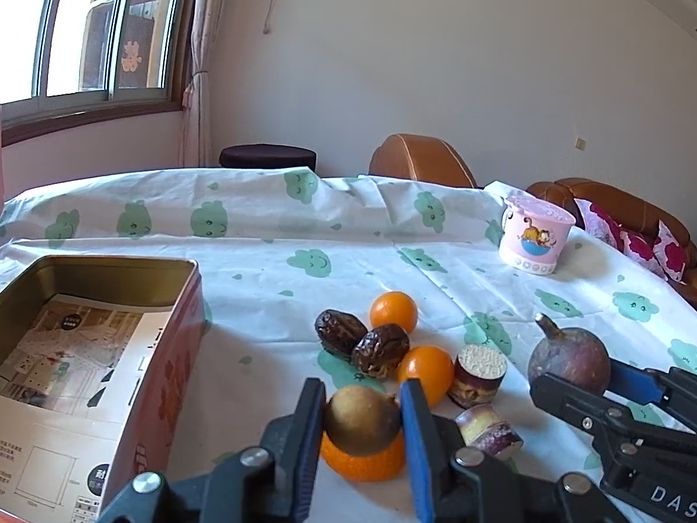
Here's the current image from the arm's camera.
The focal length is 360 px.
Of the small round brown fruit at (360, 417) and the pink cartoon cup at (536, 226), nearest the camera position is the small round brown fruit.
